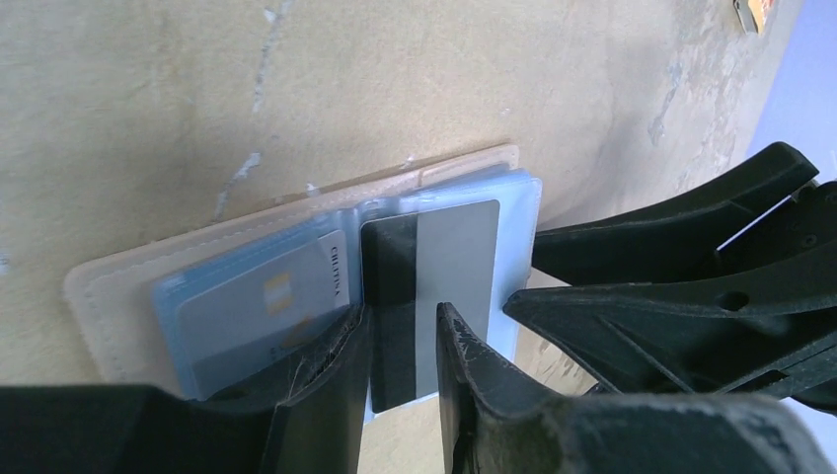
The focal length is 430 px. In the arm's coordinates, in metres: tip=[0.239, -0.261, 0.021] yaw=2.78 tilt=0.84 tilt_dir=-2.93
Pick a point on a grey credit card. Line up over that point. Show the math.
Grey credit card: at (428, 251)
Going straight down, the gripper lands at: (393, 306)
Gap right in the picture ≈ 0.014 m
Gap up in the picture ≈ 0.018 m
Picture right, in the arm's axes = (cos(yaw), sin(yaw)) = (cos(2.78), sin(2.78)) = (-0.935, 0.354)
Picture up, in the arm's axes = (-sin(yaw), cos(yaw)) = (-0.354, -0.935)
Move = gap right * picture right + gap up * picture up = 0.014 * (-0.935, 0.354) + 0.018 * (-0.354, -0.935) = (-0.019, -0.012) m
Target = tip + move = (0.239, -0.261) + (-0.019, -0.012) = (0.220, -0.273) m
Length of the move = sqrt((-0.019)^2 + (-0.012)^2) = 0.022 m
Already lined up (within 0.02 m)? 0.022 >= 0.02, so no
